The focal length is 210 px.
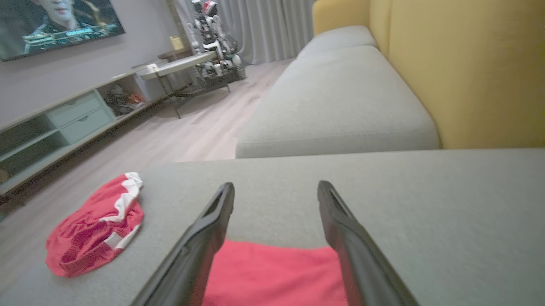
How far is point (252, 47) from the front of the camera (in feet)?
11.643

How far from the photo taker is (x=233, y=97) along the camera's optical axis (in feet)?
7.567

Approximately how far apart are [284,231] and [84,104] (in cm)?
233.3

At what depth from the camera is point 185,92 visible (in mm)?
2800

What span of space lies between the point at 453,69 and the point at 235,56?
3.060 meters

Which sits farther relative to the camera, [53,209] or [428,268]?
[53,209]

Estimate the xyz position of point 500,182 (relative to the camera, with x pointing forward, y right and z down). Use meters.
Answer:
(0.260, 0.296, 0.016)

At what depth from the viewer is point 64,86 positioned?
1.866 metres

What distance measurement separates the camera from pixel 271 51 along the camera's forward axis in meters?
3.498

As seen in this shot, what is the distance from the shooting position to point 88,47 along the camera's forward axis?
6.713 feet

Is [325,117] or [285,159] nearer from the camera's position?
[285,159]

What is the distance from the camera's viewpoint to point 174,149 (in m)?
1.540

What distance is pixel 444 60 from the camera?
1.631 ft

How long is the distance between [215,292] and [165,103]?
316.9 cm

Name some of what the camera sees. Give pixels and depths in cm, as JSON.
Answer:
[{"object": "lit wall screen", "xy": [55, 21], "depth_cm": 173.9}]

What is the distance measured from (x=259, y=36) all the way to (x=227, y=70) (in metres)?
1.109

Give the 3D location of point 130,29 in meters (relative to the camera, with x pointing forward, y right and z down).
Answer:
(2.460, -1.713, -1.706)

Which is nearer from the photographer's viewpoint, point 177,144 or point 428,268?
point 428,268
